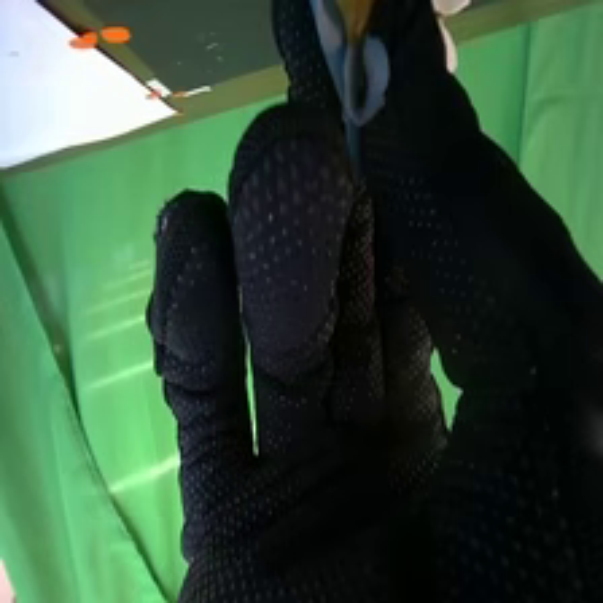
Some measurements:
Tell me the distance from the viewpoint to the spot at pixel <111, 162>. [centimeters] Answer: Roughly 74.1 cm from the viewpoint.
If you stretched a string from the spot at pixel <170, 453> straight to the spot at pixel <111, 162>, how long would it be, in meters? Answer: Looks like 0.468 m.
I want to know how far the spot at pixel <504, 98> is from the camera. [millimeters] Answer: 847 mm from the camera.
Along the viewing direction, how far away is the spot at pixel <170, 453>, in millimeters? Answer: The spot at pixel <170, 453> sits about 875 mm away.
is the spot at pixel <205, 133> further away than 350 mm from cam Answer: yes
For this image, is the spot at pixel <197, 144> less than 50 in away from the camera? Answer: yes
